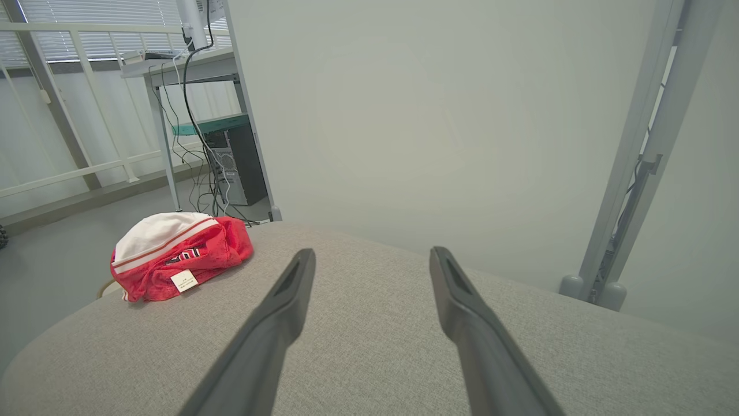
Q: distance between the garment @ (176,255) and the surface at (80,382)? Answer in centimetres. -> about 19.3 cm
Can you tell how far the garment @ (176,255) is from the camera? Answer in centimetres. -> about 44.1 cm
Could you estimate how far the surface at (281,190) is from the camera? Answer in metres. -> about 1.029 m
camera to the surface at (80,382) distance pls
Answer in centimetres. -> about 30.1 cm
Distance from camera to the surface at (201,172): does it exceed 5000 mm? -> no
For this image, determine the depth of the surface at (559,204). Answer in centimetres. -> about 55.5 cm
